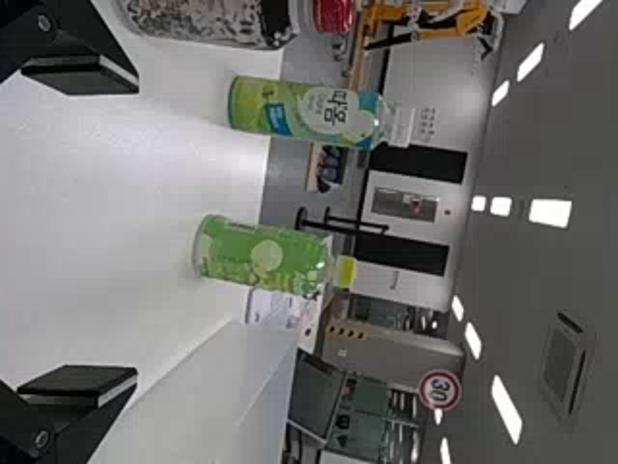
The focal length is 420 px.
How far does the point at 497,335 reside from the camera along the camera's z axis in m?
5.759

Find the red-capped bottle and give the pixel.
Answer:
[207,18]

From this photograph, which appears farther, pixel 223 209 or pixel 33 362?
pixel 223 209

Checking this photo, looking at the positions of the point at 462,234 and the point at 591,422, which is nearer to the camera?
the point at 591,422

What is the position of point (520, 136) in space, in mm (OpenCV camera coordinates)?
(3394, -1538, 6488)

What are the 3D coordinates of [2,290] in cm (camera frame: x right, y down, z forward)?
(-14.7, 2.8, 20.8)

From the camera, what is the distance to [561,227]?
4.312m

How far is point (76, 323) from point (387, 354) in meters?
8.105

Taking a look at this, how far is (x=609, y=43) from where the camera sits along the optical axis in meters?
3.968

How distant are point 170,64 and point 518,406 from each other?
17.207ft

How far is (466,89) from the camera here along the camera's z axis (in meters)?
8.967

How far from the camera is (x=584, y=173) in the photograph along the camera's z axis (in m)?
3.995

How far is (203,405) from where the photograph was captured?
1.107 ft

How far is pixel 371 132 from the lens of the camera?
389 mm

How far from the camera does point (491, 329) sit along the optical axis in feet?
19.993

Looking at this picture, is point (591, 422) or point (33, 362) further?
point (591, 422)

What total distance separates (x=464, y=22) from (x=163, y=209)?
5931mm

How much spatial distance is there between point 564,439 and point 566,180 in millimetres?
2617
